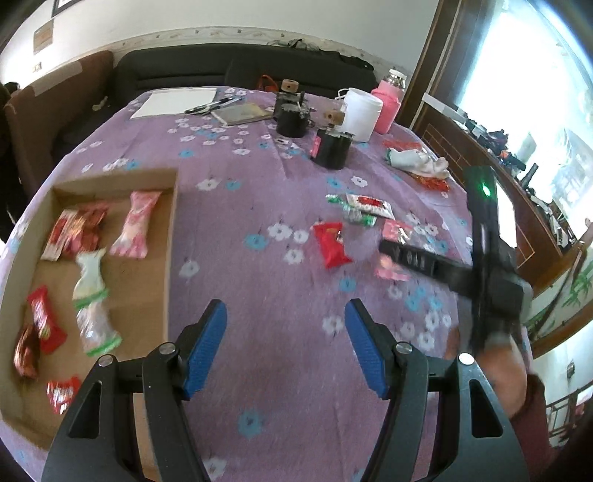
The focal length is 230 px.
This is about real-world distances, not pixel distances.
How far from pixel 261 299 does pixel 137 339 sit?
0.115 meters

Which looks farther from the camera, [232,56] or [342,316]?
[232,56]

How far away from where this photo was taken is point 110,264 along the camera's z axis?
0.573 feet

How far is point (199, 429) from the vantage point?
117 mm

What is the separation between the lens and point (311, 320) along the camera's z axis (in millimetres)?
193

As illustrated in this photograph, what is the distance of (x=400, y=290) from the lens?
9.03 inches

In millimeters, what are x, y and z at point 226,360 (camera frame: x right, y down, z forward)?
(-45, 91, 157)

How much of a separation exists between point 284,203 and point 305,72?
133.1 cm

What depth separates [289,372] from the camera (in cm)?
16.0

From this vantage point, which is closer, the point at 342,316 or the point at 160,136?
the point at 342,316

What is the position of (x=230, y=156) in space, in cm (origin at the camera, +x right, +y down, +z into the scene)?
(-8.1, -12.8, 31.5)

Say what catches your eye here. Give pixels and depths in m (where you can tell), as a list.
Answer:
- bench (259, 326): 0.181 m
- box (172, 237)

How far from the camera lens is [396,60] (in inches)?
46.24

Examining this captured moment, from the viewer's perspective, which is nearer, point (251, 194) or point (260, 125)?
point (251, 194)

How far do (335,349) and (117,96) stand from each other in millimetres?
1702

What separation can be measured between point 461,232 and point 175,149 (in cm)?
51.8

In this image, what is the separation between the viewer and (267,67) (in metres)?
1.080

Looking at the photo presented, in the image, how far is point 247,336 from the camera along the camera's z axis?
0.173 metres
